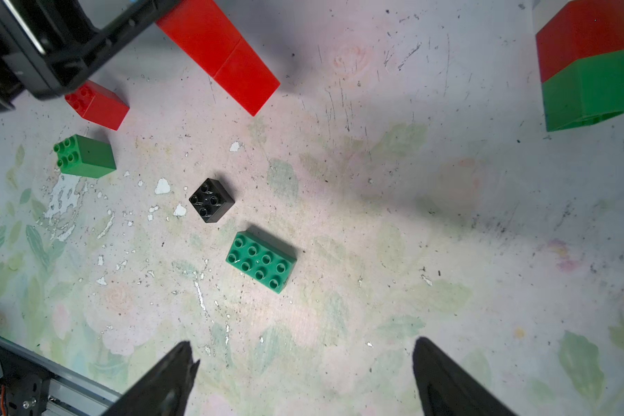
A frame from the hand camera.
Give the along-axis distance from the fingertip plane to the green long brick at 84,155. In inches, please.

7.9 inches.

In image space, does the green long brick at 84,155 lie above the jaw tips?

Yes.

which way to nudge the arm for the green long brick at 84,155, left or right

Left.

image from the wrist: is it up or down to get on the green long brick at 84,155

Up.

